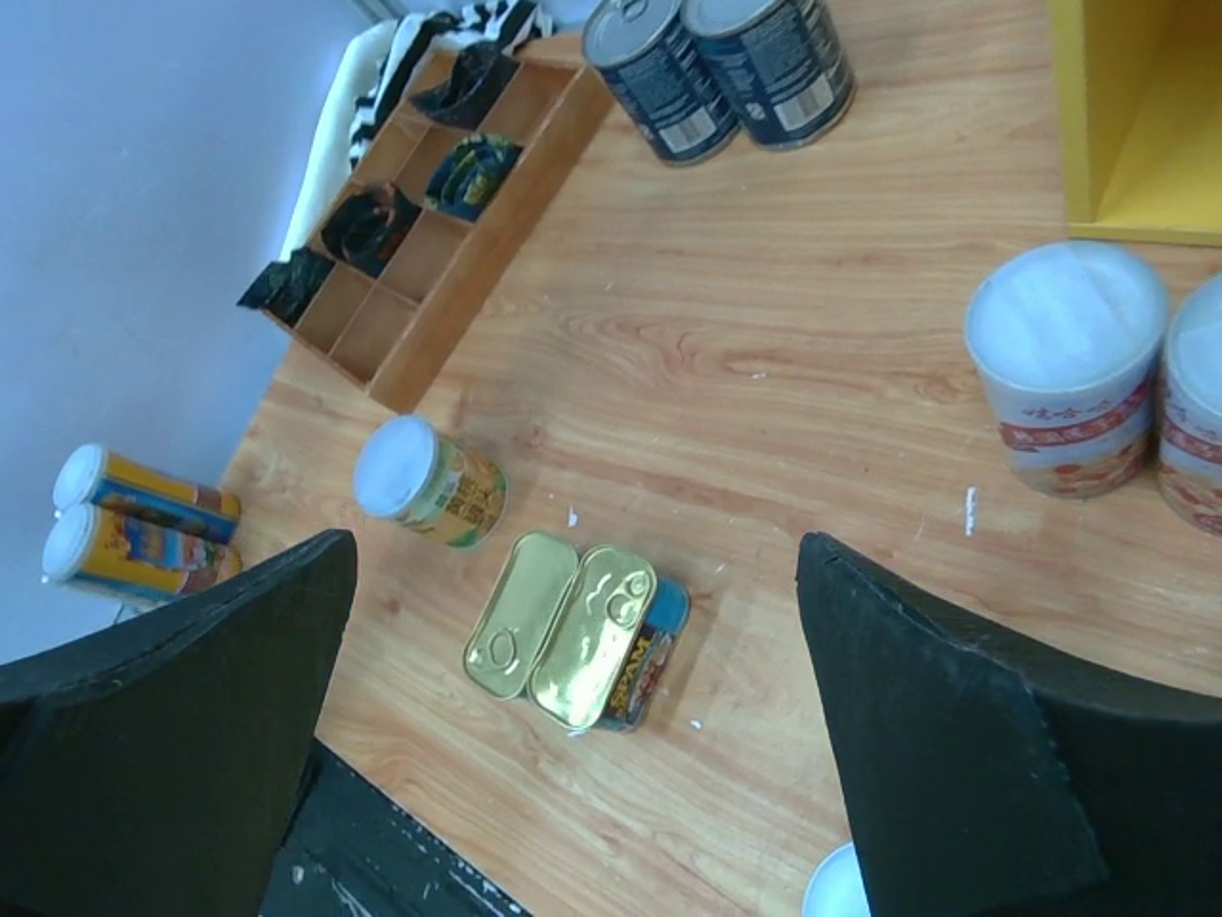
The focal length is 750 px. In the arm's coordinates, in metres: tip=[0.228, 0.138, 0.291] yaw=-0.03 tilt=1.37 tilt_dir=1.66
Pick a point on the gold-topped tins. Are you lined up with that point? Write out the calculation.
Gold-topped tins: pixel (575, 633)
Going straight down, the gripper lands at: (887, 718)
Error right in the picture: about -0.155 m
Error up in the picture: about 0.052 m
Picture right, in the arm's axes = (cos(yaw), sin(yaw)) = (cos(-0.03), sin(-0.03)) = (1.000, -0.030)
Picture up, in the arm's axes = (-sin(yaw), cos(yaw)) = (0.030, 1.000)
Move = error right * picture right + error up * picture up = -0.155 * (1.000, -0.030) + 0.052 * (0.030, 1.000) = (-0.153, 0.057) m
Goal = tip + move = (0.228, 0.138) + (-0.153, 0.057) = (0.075, 0.195) m
Length of the move = sqrt((-0.153)^2 + 0.057^2) = 0.163 m
Lined up (within 0.02 m)? 0.163 >= 0.02, so no
